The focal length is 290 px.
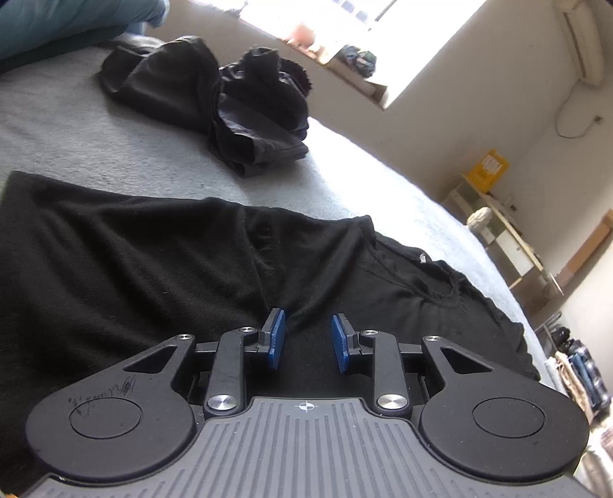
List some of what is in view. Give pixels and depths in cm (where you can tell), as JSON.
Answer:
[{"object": "teal garment", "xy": [57, 23]}, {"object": "black T-shirt", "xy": [153, 261], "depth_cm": 13.7}, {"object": "grey bed cover", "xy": [95, 126], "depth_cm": 16.3}, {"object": "bright window", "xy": [317, 19]}]

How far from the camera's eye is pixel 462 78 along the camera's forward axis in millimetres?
1147

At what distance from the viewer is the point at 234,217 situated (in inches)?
7.49

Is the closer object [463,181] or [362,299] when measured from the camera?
[362,299]

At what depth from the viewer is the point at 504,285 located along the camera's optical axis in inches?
30.67

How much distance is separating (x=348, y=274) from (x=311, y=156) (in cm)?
23.5

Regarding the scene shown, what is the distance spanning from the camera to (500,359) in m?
0.329

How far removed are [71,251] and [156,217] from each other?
0.057 meters

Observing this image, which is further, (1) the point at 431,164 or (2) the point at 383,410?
(1) the point at 431,164

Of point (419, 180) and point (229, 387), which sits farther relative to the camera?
point (419, 180)

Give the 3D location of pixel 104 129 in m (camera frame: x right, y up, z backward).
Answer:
(-0.161, 0.100, -0.169)

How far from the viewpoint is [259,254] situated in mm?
190

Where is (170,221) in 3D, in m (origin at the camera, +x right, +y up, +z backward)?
(-0.081, 0.020, -0.156)

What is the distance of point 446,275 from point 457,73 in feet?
4.461

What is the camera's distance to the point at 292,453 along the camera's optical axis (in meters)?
0.049

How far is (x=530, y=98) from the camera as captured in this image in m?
1.233

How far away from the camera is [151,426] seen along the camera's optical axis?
5.1cm

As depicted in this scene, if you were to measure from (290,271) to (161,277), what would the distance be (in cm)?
9.1
